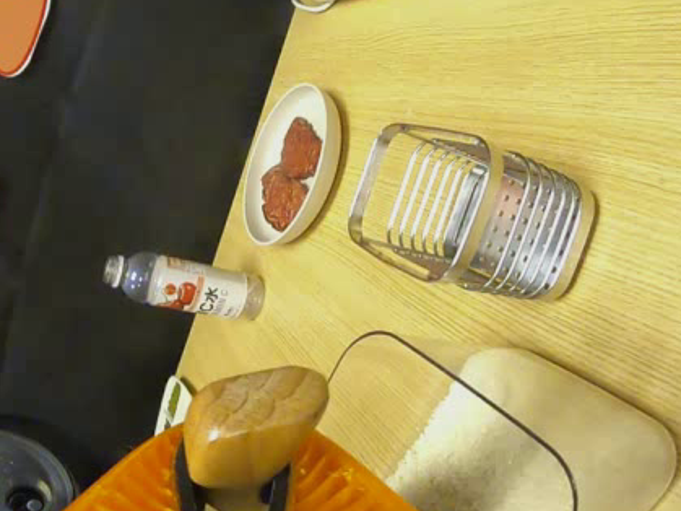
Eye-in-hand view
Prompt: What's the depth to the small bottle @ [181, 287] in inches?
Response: 21.9

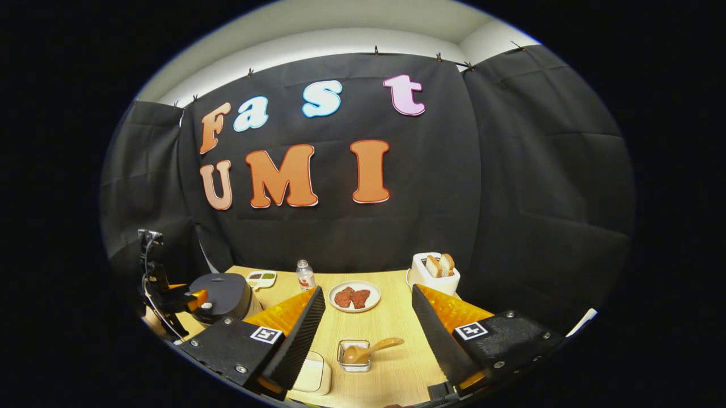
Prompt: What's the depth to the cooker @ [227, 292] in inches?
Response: 14.1

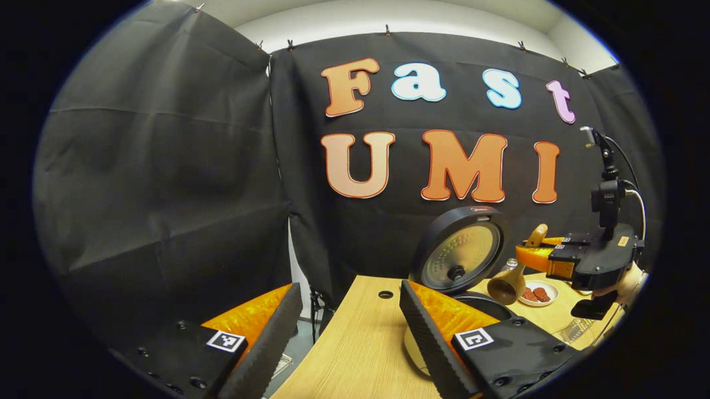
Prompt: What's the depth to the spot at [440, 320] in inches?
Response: 3.5

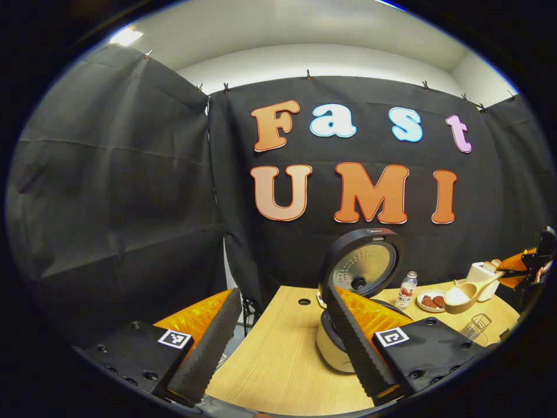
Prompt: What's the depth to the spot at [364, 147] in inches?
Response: 30.9

